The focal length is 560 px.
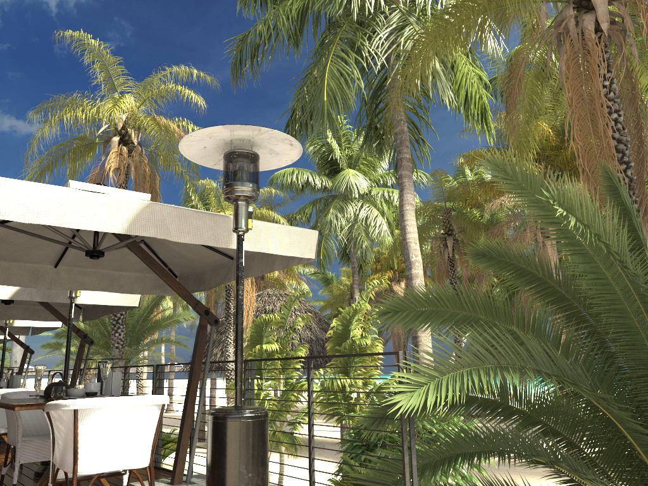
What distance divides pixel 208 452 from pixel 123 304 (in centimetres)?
406

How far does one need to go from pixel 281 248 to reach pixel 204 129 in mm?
1127

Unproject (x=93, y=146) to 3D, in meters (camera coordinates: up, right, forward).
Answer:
(2.86, -7.68, 18.67)

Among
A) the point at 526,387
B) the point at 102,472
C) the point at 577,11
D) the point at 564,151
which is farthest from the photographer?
the point at 564,151

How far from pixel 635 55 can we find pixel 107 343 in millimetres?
17217

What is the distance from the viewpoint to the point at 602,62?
6.25 m

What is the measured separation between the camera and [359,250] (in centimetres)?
2778

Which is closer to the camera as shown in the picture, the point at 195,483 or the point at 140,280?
the point at 195,483

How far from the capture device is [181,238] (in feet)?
11.1

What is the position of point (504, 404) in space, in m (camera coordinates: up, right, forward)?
(-1.42, 1.49, 4.64)

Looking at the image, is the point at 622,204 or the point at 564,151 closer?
the point at 622,204

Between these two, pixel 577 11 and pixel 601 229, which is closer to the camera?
pixel 601 229

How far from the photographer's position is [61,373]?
3842 mm

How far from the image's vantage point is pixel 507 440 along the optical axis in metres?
3.87

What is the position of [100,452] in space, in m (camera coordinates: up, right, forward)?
(-1.15, -1.17, 2.93)

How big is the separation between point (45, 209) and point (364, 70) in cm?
1239

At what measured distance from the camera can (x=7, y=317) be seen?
7.77 meters

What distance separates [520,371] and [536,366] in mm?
209

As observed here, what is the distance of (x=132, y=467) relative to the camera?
3.02 metres

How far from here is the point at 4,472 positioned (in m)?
4.32

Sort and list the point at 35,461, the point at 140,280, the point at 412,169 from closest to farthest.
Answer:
the point at 35,461 → the point at 140,280 → the point at 412,169

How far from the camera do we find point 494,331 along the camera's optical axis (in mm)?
4414

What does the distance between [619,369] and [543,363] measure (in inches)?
55.1
